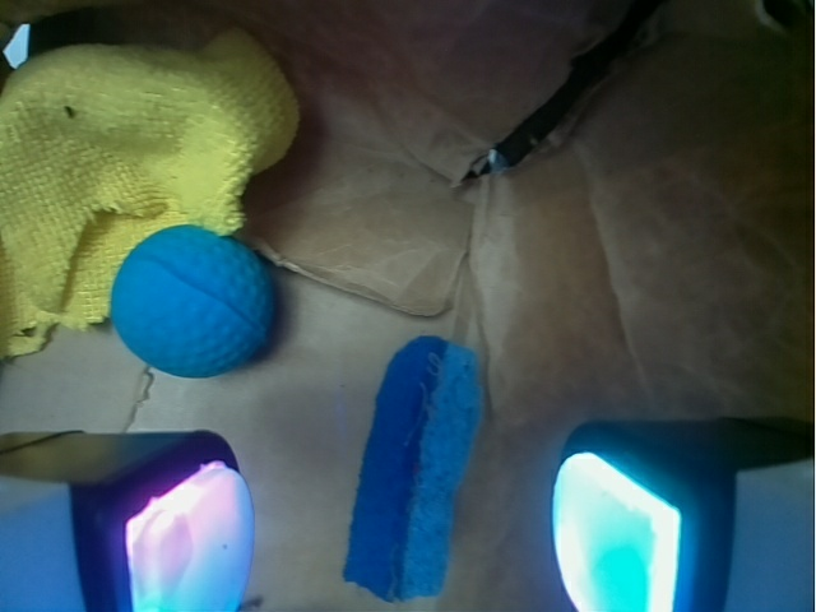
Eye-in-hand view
(1) Along the camera's axes, how far is it from the ball near (191, 298) to the yellow cloth near (129, 143) in each of left/right, up/down and forward/back?
A) 2.2 cm to the left, then 4.1 cm up, then 1.0 cm forward B) 2.2 cm to the right, then 4.1 cm down, then 1.0 cm forward C) 2.2 cm to the left, then 4.1 cm down, then 1.0 cm forward D) 2.2 cm to the right, then 4.1 cm up, then 1.0 cm forward
Solution: A
(2) Should the yellow cloth near (129, 143) go down or up in the frame in order to reach the blue sponge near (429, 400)?
A) up B) down
Solution: B
(3) Which way must the ball move to reach the blue sponge, left or right?
A) right B) left
Solution: A
(4) Is the ball narrower than 5 cm or not?
A) Yes B) No
Solution: A
